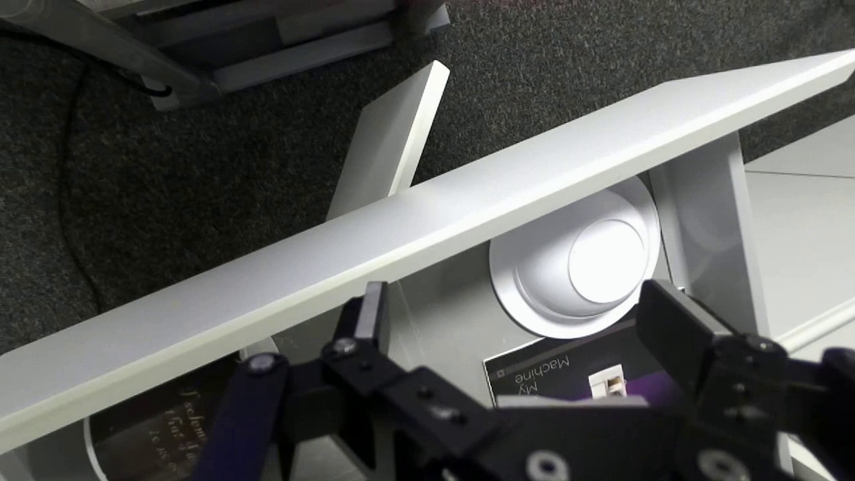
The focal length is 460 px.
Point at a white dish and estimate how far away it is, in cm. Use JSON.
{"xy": [605, 264], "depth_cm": 36.3}
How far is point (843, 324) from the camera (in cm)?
55.5
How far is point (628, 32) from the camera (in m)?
1.140
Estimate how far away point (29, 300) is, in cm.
93.7
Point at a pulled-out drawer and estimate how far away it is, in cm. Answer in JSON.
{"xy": [427, 220], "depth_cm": 26.2}
